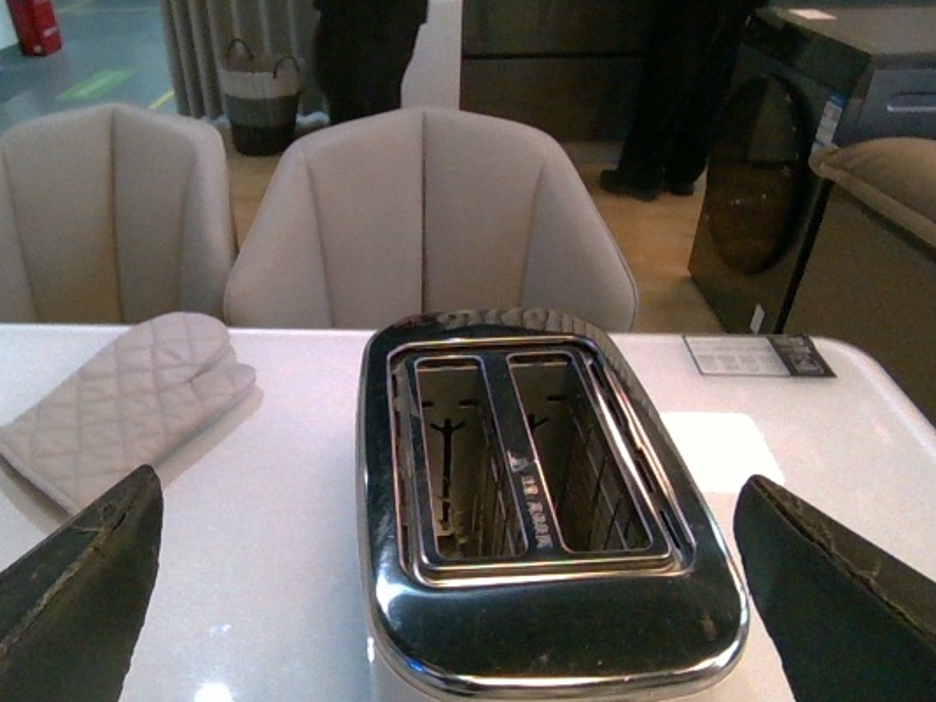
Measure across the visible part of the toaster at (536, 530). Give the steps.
True size ≈ 15.3 cm
Endpoints: (359, 530), (718, 530)
Apparent size = 718 − 359 = 359 px
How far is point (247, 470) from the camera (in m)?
0.607
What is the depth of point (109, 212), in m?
0.981
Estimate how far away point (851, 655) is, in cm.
7.8
